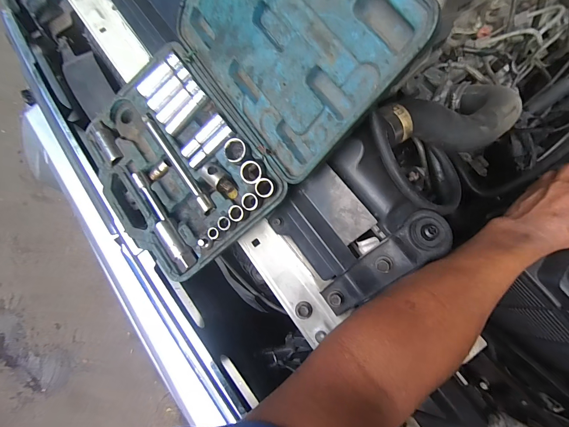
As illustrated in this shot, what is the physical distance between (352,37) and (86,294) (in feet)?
4.615

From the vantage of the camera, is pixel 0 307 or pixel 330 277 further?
pixel 0 307

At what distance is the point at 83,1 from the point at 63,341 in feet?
4.118

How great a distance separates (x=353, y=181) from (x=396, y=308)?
0.449 feet

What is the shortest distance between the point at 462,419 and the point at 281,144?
31.3 centimetres

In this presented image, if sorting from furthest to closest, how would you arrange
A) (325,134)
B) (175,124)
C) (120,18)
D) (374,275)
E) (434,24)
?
(120,18), (175,124), (374,275), (325,134), (434,24)

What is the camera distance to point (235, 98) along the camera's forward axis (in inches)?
12.01

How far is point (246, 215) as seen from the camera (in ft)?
0.978

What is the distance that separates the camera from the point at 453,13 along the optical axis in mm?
413

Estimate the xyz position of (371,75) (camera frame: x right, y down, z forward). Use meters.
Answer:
(0.067, -0.107, 0.215)

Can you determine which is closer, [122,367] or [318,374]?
[318,374]

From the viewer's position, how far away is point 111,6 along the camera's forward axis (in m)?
0.413

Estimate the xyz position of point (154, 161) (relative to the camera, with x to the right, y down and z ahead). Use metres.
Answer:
(-0.161, -0.064, 0.343)

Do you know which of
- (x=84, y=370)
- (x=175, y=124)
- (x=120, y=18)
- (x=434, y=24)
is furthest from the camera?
(x=84, y=370)

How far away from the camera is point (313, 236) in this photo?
311 mm

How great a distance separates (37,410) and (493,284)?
157.9cm

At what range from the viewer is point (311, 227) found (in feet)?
1.021

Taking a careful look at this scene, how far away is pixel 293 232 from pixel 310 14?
0.207m

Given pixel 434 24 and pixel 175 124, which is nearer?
pixel 434 24

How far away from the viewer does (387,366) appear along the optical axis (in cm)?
20.1

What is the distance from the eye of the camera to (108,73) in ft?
1.516

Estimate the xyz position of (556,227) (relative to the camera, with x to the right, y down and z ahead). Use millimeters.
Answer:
(272, 14, 278)

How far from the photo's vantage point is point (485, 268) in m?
0.256
